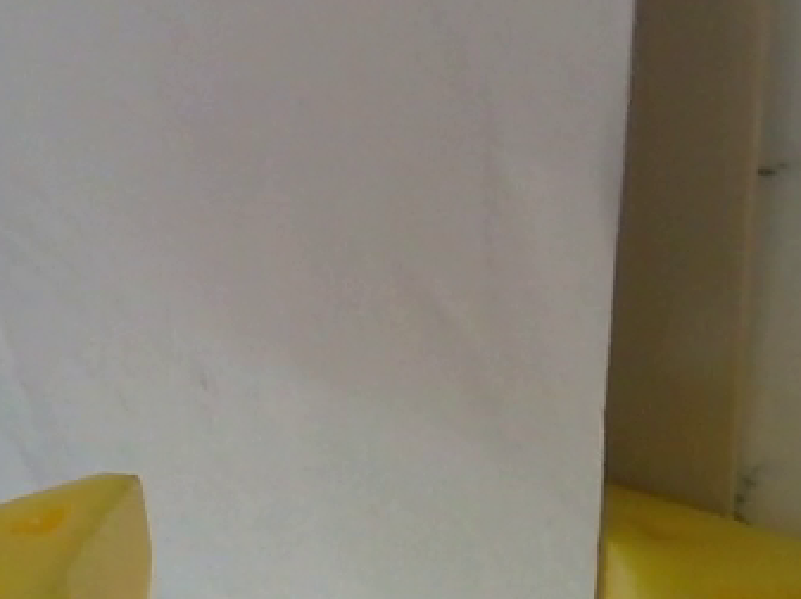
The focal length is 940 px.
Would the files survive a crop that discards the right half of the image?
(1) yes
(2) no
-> 1
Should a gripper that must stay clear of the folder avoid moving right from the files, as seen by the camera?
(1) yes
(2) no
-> 1
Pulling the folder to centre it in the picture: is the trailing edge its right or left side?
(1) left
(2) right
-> 2
